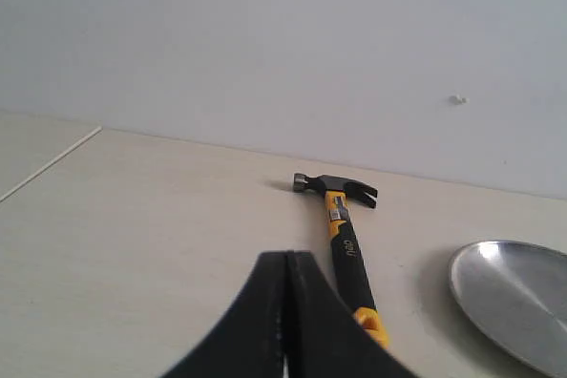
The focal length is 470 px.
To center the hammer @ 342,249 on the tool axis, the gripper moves 0.055 metres to the right and 0.174 metres down.
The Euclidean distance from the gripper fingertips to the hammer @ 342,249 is 0.354 metres.
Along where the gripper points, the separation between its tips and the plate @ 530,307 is 0.273 metres.
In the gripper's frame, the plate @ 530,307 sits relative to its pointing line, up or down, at 0.218 metres down.
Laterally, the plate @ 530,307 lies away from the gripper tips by 0.232 metres to the right.
